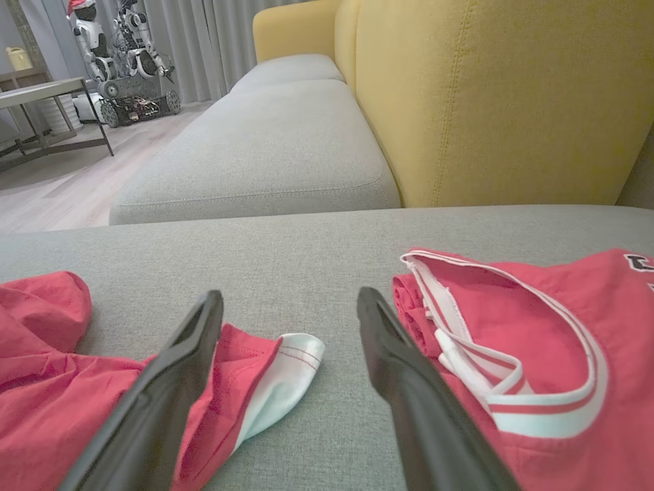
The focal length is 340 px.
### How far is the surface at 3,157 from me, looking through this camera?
81.1 inches

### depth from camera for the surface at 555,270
9.6 inches

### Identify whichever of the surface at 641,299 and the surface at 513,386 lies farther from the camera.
The surface at 641,299

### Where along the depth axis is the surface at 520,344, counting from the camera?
8.2 inches

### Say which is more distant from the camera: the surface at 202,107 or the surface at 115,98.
The surface at 202,107

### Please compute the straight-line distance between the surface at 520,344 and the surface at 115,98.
139.2 inches

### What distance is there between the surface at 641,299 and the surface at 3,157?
122.2 inches

